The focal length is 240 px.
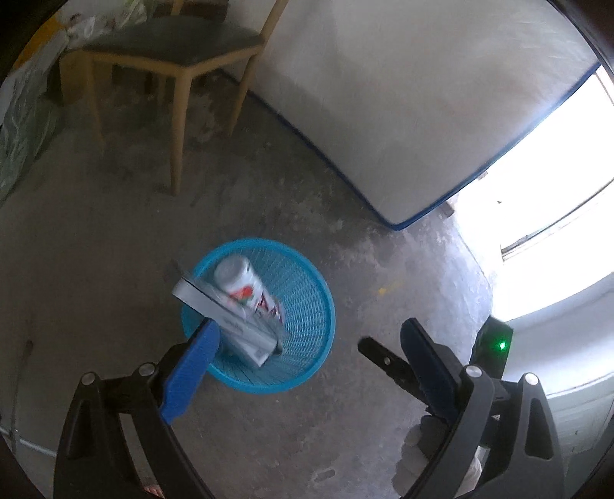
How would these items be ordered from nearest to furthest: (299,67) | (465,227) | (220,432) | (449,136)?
(220,432)
(449,136)
(299,67)
(465,227)

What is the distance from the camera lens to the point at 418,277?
88.3 cm

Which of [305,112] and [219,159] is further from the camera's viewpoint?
[305,112]

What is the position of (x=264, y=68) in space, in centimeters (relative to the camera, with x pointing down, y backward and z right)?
(-79.7, -75.0, -17.7)

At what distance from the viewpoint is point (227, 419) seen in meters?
0.43

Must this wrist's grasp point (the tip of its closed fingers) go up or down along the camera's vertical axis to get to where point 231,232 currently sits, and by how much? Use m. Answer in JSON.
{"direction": "up", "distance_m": 0.101}

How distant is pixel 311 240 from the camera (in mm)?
715

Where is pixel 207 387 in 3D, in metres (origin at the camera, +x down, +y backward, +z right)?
(0.297, -0.444, -0.228)

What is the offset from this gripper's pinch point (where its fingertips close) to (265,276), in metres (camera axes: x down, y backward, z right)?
(0.000, -0.286, -0.074)

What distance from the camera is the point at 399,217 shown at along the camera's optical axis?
2.828ft

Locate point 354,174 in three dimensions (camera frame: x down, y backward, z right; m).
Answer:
(-0.317, -0.853, 0.182)

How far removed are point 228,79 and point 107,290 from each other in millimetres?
1065

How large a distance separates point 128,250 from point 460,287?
4.500ft

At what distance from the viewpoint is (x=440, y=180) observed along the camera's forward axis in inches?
26.79

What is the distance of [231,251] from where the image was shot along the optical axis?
381mm

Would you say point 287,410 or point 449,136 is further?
point 449,136

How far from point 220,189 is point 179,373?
65.7 cm

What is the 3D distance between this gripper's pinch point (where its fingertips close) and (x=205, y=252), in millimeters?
503

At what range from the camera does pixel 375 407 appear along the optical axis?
0.59 meters

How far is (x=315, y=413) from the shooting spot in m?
0.52

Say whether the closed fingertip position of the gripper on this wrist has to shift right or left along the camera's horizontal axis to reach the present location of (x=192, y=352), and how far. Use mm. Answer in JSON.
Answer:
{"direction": "left", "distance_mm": 45}

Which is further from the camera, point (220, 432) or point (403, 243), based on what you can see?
point (403, 243)

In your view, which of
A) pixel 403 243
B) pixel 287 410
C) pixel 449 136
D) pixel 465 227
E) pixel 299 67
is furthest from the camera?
pixel 465 227

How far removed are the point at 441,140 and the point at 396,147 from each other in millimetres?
162

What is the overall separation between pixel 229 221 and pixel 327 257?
30.8 centimetres

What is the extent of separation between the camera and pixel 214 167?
66.2cm

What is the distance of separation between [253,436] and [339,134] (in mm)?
982
